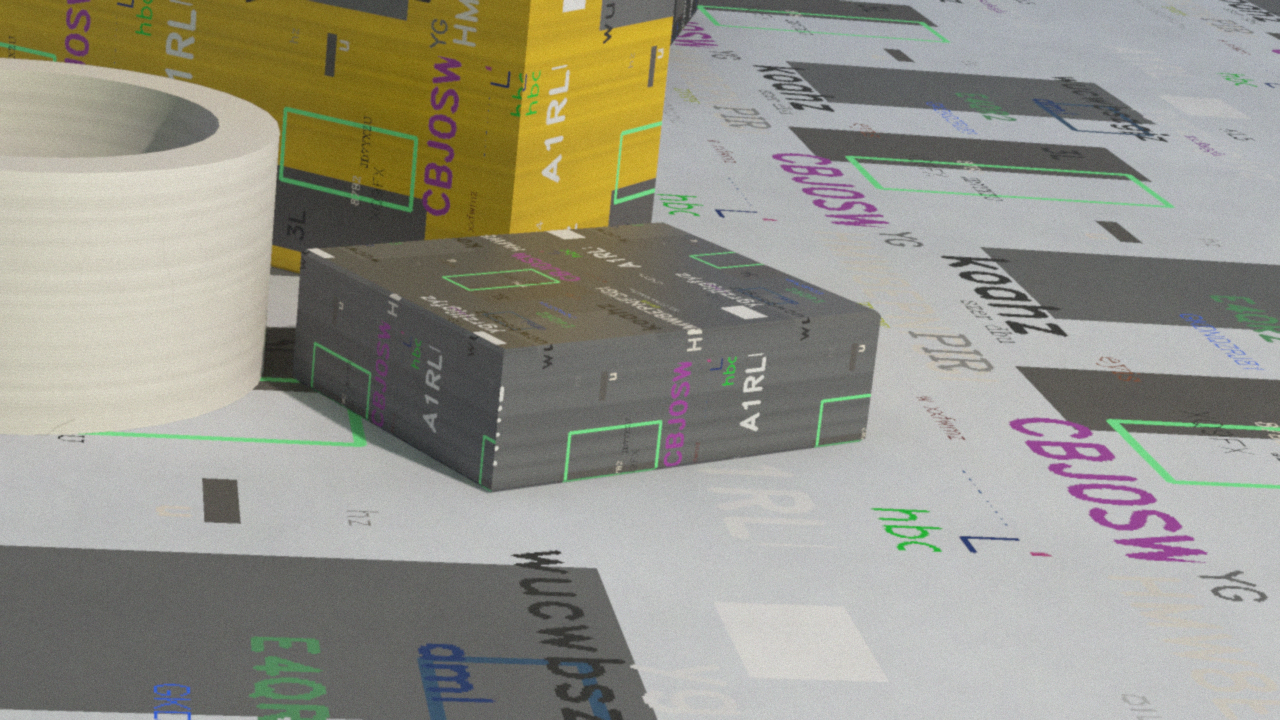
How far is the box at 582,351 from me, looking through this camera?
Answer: Maybe 519 millimetres.
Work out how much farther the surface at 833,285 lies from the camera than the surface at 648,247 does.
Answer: I'd say 93 millimetres.
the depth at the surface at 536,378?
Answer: It's roughly 514 millimetres from the lens.
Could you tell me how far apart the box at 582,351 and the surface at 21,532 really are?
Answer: 105 millimetres or so.
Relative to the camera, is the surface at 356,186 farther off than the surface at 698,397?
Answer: yes
